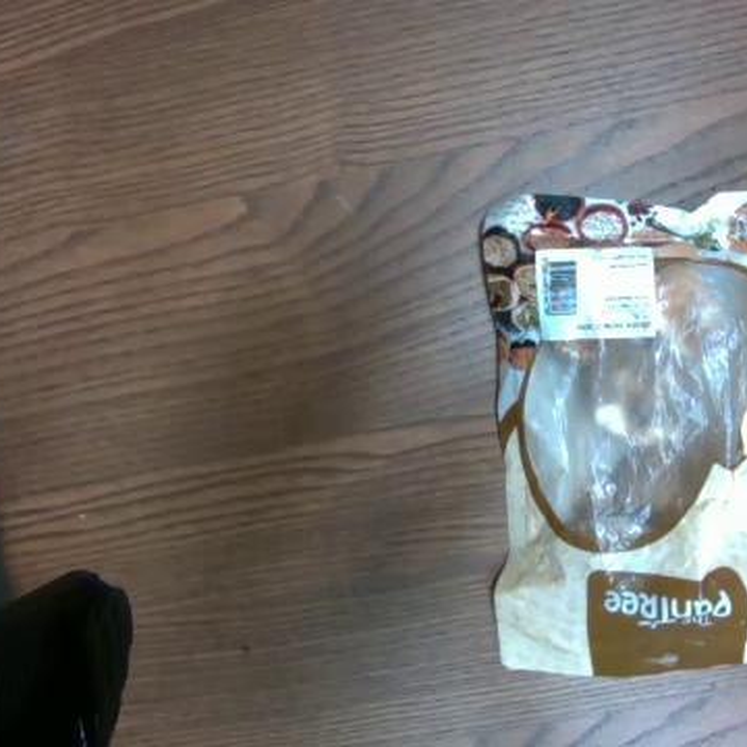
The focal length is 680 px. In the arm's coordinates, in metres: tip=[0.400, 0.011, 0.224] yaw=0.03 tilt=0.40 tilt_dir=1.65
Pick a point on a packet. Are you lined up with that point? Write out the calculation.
Packet: pixel (646, 293)
Going straight down, the gripper lands at: (443, 419)
Offset right in the image ≈ 0.083 m
Offset up in the image ≈ 0.059 m
Image right, in the arm's axes = (cos(yaw), sin(yaw)) = (cos(0.03), sin(0.03)) = (1.000, 0.030)
Image up, in the arm's axes = (-sin(yaw), cos(yaw)) = (-0.030, 1.000)
Move = offset right · image right + offset up · image up = 0.083 · (1.000, 0.030) + 0.059 · (-0.030, 1.000) = (0.081, 0.061) m
New position = tip + move = (0.400, 0.011) + (0.081, 0.061) = (0.481, 0.072) m
Distance to move = √(0.081² + 0.061²) = 0.101 m
Lined up (within 0.02 m)? 0.101 ≥ 0.02, so no
